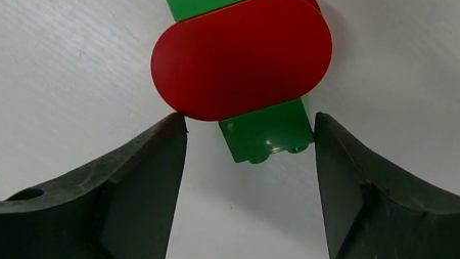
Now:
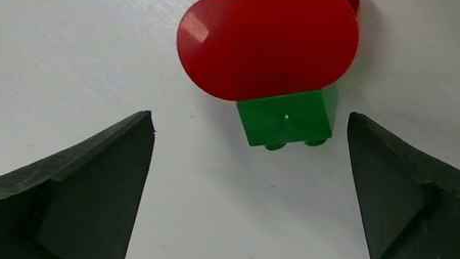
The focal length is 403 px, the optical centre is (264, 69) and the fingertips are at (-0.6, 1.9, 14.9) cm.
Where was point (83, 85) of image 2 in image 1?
[16, 142]
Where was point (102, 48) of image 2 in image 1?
[33, 100]
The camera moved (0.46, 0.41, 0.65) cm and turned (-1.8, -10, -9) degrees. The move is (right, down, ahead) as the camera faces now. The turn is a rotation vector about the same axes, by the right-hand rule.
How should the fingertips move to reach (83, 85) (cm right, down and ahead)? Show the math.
In image 1: (16, 142)
Lens distortion: small, but the parallax is too slight for a reliable depth
Depth ≈ 19.9 cm
Right of the camera = (x - centre x) × depth / focal length = (83 - 264) × 19.9 / 403 = -8.9 cm
Down from the camera = (y - centre y) × depth / focal length = (85 - 69) × 19.9 / 403 = 0.8 cm
Offset = (right, down, depth) - fingertips = (-8.9, 0.8, 19.9) - (-0.6, 1.9, 14.9) = (-8.3, -1.1, 5.0) cm
Between the fingers? no
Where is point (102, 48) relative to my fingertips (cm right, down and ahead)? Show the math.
In image 1: (33, 100)
Lens distortion: small, but the parallax is too slight for a reliable depth
Depth ≈ 18.8 cm
Right of the camera = (x - centre x) × depth / focal length = (102 - 264) × 18.8 / 403 = -7.6 cm
Down from the camera = (y - centre y) × depth / focal length = (48 - 69) × 18.8 / 403 = -1.0 cm
Offset = (right, down, depth) - fingertips = (-7.6, -1.0, 18.8) - (-0.6, 1.9, 14.9) = (-7.0, -2.9, 3.9) cm
Between the fingers? no
